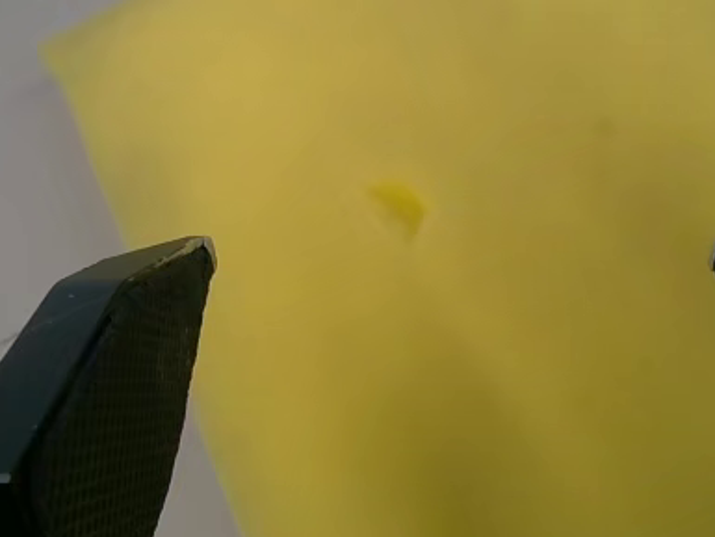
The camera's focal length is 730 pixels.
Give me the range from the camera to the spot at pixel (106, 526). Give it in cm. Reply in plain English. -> Approximately 6.8 cm.
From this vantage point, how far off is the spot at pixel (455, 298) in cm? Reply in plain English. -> The camera is 18.4 cm from the spot at pixel (455, 298).
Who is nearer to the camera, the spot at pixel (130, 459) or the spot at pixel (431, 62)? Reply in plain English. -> The spot at pixel (130, 459), I think.
